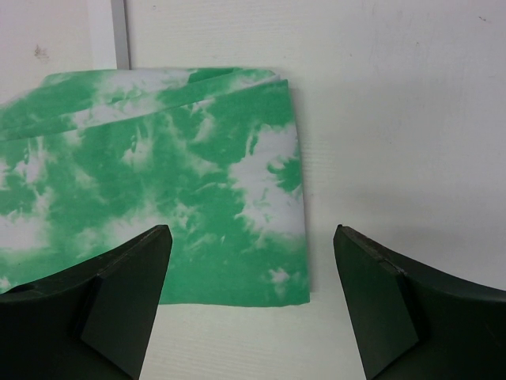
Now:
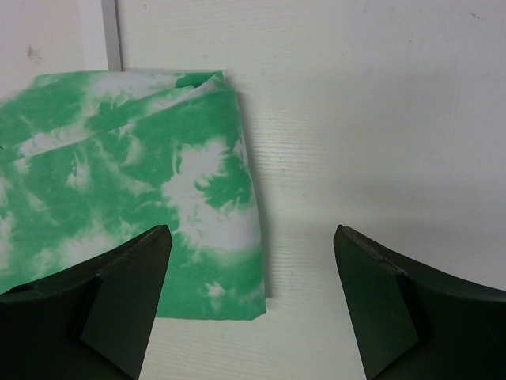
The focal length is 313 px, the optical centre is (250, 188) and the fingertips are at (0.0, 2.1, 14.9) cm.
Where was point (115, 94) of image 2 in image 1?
[127, 89]
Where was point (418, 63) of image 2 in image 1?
[426, 64]
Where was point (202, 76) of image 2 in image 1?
[215, 71]
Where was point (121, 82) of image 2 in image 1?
[133, 78]
